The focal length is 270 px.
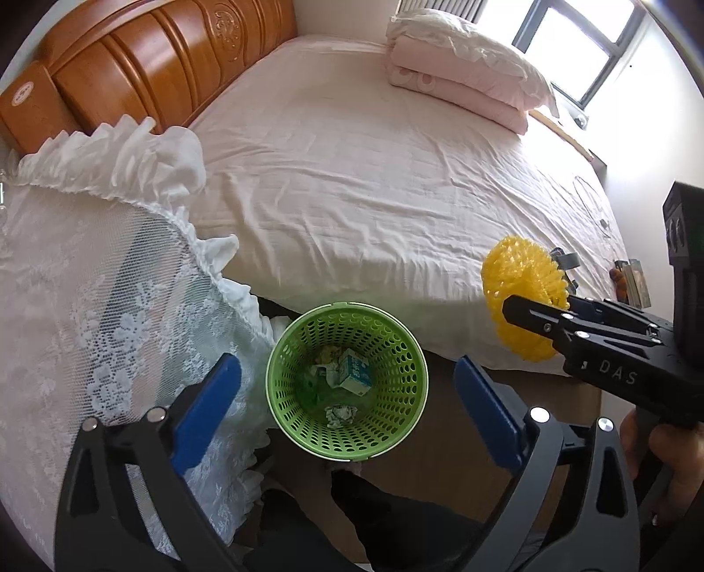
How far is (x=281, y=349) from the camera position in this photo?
1.390 ft

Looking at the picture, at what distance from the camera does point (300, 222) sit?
1.763ft

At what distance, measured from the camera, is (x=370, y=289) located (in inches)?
20.52

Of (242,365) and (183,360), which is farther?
(242,365)

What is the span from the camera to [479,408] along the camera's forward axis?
0.286 feet

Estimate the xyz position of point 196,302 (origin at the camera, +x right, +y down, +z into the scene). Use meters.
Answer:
(-0.148, 0.015, 0.238)

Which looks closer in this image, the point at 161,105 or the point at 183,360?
the point at 183,360

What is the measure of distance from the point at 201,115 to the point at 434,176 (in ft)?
2.42

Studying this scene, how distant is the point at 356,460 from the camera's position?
1.190ft

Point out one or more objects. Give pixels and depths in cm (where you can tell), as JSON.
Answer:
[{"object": "pink-sheeted bed", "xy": [352, 176], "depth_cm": 61.0}, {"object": "lace-covered nightstand", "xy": [88, 286]}, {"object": "green perforated waste basket", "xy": [396, 352], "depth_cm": 51.1}, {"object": "net", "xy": [524, 291]}, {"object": "wooden headboard", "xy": [154, 57]}, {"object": "small carton", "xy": [354, 372], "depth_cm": 57.4}]

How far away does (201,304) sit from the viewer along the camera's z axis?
0.25 m

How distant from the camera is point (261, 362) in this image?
1.403 feet

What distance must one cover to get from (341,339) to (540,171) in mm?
1004

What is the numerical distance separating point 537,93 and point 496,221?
681 millimetres

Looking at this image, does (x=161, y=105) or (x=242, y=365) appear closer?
(x=242, y=365)

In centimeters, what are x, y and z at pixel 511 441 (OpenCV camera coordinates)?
(5.2, 4.8, 6.3)

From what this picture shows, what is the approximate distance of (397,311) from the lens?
0.53 meters

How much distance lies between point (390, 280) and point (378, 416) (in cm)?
28.9
